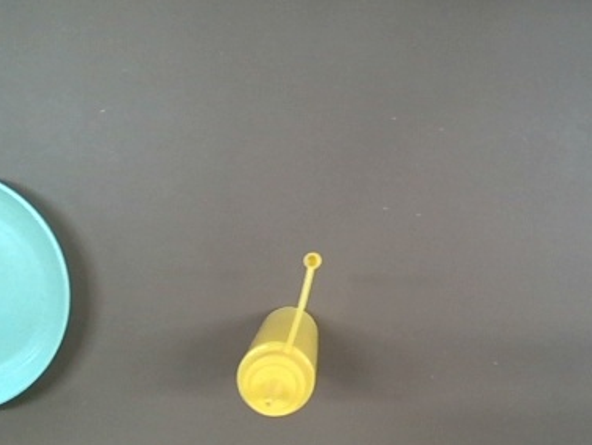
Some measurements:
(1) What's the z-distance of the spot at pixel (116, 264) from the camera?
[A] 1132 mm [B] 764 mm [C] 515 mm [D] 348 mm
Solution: C
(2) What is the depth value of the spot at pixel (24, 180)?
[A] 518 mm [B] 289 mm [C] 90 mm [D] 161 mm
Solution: A
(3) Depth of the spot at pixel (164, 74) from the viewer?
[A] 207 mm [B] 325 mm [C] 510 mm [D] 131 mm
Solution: C
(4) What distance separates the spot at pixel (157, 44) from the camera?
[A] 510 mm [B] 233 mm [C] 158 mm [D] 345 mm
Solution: A
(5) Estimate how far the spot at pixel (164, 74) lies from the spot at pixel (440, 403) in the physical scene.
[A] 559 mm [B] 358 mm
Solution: B
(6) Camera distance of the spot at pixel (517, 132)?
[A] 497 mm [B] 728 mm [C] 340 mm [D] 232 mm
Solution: A
